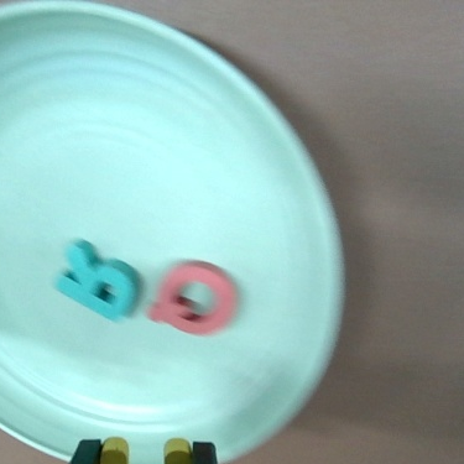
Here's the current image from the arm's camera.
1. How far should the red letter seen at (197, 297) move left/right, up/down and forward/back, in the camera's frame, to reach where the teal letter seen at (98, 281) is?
4.3cm left, 0.7cm up, 0.2cm forward
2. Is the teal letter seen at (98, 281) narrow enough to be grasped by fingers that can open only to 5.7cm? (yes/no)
yes
